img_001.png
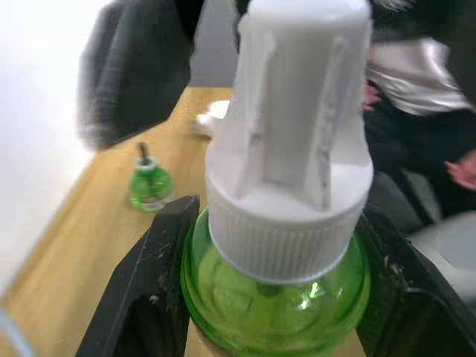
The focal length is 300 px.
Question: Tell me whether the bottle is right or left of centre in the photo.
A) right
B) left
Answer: B) left

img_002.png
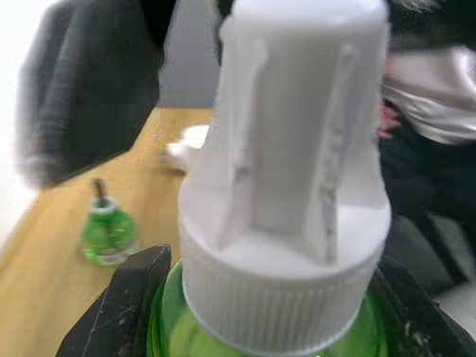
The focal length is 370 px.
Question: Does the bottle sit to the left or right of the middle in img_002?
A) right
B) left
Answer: B) left

